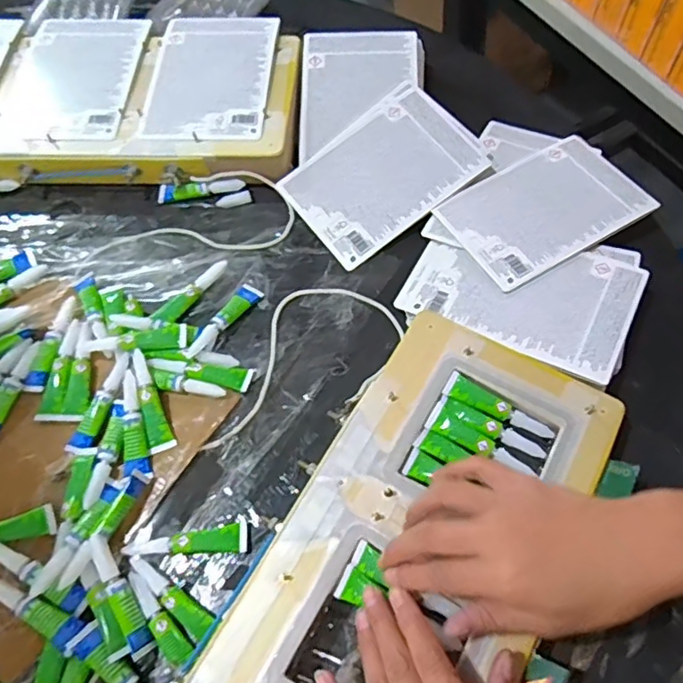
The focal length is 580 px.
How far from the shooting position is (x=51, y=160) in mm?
558

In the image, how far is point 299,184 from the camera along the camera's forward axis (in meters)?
0.536

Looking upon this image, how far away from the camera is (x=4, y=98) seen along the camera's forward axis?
59.1cm

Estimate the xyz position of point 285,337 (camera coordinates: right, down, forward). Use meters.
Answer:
(-0.044, -0.004, 0.485)

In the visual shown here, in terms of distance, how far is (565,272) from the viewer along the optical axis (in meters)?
0.454

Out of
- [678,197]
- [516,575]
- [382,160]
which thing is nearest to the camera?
[516,575]

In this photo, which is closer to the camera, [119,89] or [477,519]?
[477,519]

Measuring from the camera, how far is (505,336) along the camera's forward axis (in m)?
0.435

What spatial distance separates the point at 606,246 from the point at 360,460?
27.9 cm

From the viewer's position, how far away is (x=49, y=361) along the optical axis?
48.1 cm

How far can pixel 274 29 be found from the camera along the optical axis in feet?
1.948

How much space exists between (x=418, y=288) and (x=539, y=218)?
0.411 ft

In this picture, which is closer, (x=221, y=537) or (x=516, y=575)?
(x=516, y=575)

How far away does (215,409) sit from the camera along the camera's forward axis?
458mm

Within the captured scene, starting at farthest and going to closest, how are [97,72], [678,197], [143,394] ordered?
[678,197] → [97,72] → [143,394]

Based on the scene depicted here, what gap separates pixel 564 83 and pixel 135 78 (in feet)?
1.677

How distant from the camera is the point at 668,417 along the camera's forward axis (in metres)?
0.405

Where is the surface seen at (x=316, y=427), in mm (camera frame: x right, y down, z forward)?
(-17, 66, 449)

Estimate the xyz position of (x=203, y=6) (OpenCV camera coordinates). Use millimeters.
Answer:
(-152, -376, 663)

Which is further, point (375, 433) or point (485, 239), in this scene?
point (485, 239)

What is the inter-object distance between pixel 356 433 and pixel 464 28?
2.319 feet

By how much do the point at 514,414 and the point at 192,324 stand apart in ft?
0.889

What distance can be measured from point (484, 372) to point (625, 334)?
0.116m
